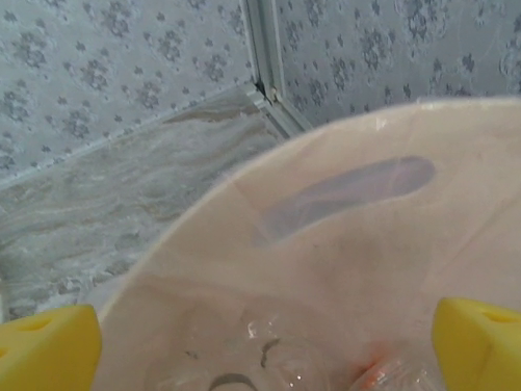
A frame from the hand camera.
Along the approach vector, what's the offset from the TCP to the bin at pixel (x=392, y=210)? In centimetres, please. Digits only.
9.9
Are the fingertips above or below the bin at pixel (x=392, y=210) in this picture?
Below.
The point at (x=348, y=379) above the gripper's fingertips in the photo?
No.
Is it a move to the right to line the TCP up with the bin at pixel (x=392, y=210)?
Yes.
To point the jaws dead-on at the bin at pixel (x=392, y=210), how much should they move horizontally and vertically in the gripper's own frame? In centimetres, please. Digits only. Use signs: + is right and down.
6.3, 3.1
